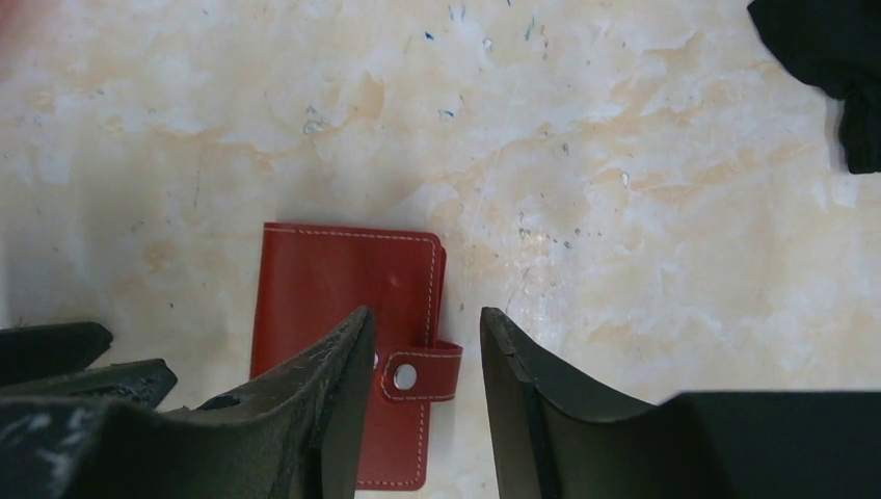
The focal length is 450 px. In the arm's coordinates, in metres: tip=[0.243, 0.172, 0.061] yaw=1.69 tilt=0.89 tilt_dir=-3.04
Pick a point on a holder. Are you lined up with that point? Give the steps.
Holder: at (331, 276)
Going straight down, the gripper lands at: (428, 305)
Offset right in the picture ≈ -0.038 m
Offset up in the picture ≈ 0.012 m
Picture right, in the arm's axes = (cos(yaw), sin(yaw)) = (cos(1.69), sin(1.69)) = (-0.119, 0.993)
Picture up, in the arm's axes = (-sin(yaw), cos(yaw)) = (-0.993, -0.119)
Move = offset right × picture right + offset up × picture up = -0.038 × (-0.119, 0.993) + 0.012 × (-0.993, -0.119) = (-0.007, -0.039) m
New position = tip + move = (0.243, 0.172) + (-0.007, -0.039) = (0.236, 0.133) m
Length of the move = √((-0.007)² + (-0.039)²) = 0.040 m
Lined up (within 0.02 m)? 0.040 ≥ 0.02, so no
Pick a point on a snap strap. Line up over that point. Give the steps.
Snap strap: at (422, 373)
Going straight down, the gripper lands at: (428, 305)
Offset right in the picture ≈ -0.003 m
Offset up in the picture ≈ -0.026 m
Picture right, in the arm's axes = (cos(yaw), sin(yaw)) = (cos(1.69), sin(1.69)) = (-0.119, 0.993)
Picture up, in the arm's axes = (-sin(yaw), cos(yaw)) = (-0.993, -0.119)
Move = offset right × picture right + offset up × picture up = -0.003 × (-0.119, 0.993) + (-0.026) × (-0.993, -0.119) = (0.026, 0.000) m
New position = tip + move = (0.243, 0.172) + (0.026, 0.000) = (0.269, 0.172) m
Length of the move = √(0.026² + 0.000²) = 0.026 m
Lined up before moving (within 0.02 m)? 0.026 ≥ 0.02, so no
